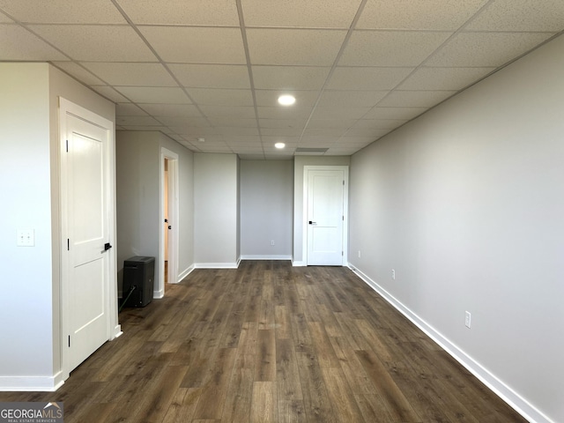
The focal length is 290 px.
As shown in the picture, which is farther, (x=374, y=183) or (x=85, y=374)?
(x=374, y=183)

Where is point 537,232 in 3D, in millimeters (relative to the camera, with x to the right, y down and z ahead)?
(1614, 131, 1846)

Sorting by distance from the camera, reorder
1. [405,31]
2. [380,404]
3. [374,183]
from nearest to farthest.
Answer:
1. [405,31]
2. [380,404]
3. [374,183]

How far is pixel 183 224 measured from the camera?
533 centimetres

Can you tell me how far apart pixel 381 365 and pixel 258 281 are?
2.93 metres

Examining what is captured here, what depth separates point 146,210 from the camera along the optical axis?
4113 mm

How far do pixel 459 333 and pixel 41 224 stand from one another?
352cm

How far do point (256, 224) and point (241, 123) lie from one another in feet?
12.1

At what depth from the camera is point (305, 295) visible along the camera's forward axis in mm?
4391

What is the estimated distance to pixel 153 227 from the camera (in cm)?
412

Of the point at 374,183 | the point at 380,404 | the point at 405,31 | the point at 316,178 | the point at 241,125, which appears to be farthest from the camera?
the point at 316,178

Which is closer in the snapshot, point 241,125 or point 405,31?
point 405,31

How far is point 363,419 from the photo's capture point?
188cm

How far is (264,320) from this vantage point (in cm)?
346

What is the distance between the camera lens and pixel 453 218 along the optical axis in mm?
2705

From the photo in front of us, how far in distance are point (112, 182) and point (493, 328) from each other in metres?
3.55

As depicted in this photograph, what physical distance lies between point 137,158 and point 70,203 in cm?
190

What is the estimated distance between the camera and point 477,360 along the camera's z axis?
2.37 meters

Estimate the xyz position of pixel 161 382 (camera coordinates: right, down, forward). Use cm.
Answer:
(-93, 132, 226)

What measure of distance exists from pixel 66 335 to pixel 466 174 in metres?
3.56

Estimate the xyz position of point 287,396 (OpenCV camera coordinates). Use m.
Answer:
(0.04, 1.33, 2.10)

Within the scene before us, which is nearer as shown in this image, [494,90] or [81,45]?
[81,45]

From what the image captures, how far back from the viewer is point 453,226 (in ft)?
8.87
